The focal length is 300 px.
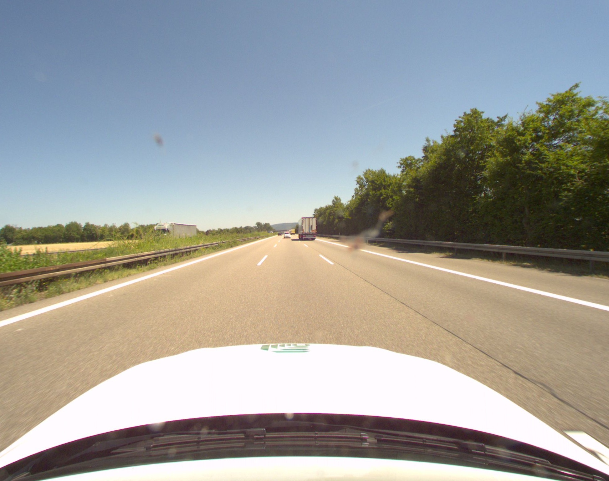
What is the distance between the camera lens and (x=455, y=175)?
72.0ft

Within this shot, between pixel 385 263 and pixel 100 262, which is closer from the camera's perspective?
pixel 100 262

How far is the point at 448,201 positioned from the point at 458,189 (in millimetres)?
2551

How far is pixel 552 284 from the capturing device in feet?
28.2

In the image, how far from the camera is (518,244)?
16812 millimetres

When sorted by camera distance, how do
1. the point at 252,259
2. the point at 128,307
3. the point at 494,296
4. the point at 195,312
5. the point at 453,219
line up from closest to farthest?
the point at 195,312 → the point at 128,307 → the point at 494,296 → the point at 252,259 → the point at 453,219

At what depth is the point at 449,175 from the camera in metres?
23.1

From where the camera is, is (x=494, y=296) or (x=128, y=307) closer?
(x=128, y=307)

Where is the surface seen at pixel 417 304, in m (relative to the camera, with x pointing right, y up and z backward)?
(2.24, -1.26, -6.34)

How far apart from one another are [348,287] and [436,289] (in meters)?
2.15

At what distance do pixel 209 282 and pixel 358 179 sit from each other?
40664 millimetres

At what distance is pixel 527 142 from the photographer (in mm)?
15732

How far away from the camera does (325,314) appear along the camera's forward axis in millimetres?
5672

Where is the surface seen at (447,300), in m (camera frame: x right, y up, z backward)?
(3.01, -1.25, -6.77)

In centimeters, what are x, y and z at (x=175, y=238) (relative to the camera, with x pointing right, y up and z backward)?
(-777, 11, -1750)

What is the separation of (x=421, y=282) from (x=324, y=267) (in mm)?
4572

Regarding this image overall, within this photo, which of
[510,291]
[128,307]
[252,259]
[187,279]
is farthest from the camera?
[252,259]

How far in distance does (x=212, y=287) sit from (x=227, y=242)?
23.5 metres

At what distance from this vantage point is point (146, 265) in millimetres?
14047

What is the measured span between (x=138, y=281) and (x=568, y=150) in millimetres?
17463

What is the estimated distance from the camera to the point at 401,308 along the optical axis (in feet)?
19.9

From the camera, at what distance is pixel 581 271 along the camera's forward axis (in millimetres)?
11549

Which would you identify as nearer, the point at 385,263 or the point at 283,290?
the point at 283,290
